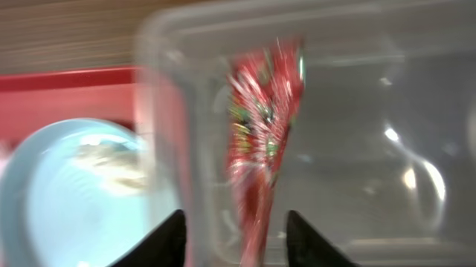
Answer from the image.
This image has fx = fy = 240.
Give the lateral move that would center the gripper on the light-blue plate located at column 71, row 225. Report lengths in centimetres. Answer in JSON. Positive means right. Answer: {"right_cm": -16.5}
What's the range from the camera to the light-blue plate (centimetres)? Answer in JSON. Answer: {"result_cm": 23.9}
To aim at the light-blue plate, must I shift up or down in what my camera sees? Answer in JSON. Answer: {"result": "down"}
